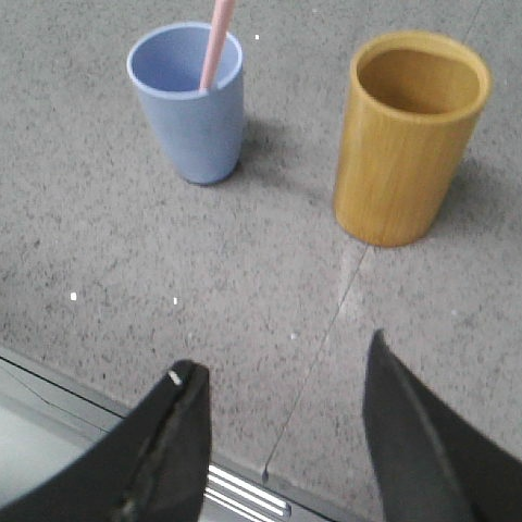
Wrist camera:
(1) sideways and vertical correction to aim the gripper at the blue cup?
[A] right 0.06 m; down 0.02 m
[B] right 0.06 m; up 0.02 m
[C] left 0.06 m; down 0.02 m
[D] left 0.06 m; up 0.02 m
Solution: [D] left 0.06 m; up 0.02 m
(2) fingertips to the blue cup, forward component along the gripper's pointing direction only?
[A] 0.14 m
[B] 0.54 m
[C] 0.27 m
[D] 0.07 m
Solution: [C] 0.27 m
